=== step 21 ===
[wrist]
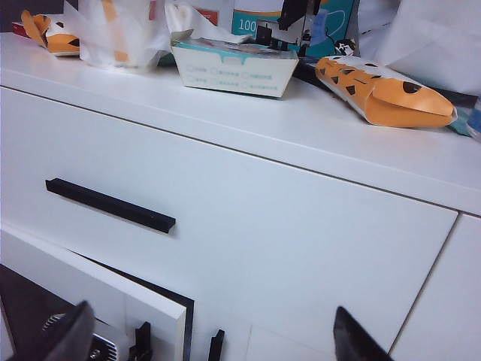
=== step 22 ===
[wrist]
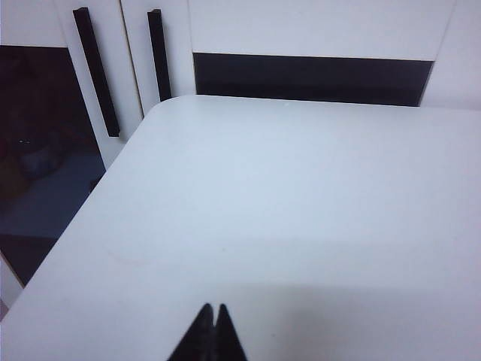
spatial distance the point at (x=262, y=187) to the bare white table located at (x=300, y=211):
3.6cm
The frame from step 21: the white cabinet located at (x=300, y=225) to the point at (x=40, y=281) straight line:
39.1cm
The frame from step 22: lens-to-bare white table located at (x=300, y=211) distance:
23.7cm
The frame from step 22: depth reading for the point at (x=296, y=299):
18.3cm
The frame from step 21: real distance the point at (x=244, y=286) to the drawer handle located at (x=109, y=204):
15.8cm
